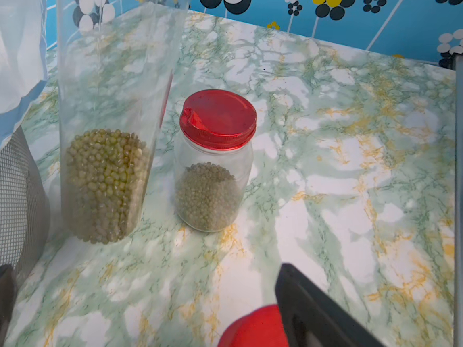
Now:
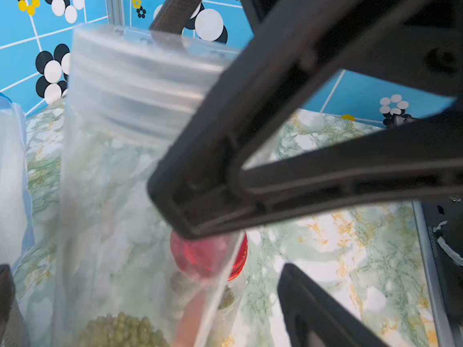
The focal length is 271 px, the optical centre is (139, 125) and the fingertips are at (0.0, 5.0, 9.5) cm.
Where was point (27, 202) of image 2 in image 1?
[43, 66]
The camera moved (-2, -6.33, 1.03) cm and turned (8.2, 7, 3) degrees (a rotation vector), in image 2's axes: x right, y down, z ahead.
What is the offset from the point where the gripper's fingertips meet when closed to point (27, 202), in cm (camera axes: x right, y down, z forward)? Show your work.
Same point in image 1: (43, 66)
Lens distortion: small, but non-square pixels can throw off triangulation
Depth by eye ~ 20.0 cm
Right of the camera ~ -8.3 cm
Down from the camera ~ 5.3 cm
From the fingertips = (right, down, depth) - fingertips = (-8.3, 5.3, 20.0) - (0.0, 5.0, 9.5) = (-8.3, 0.3, 10.5) cm
Would closing now pinch that exact spot? no
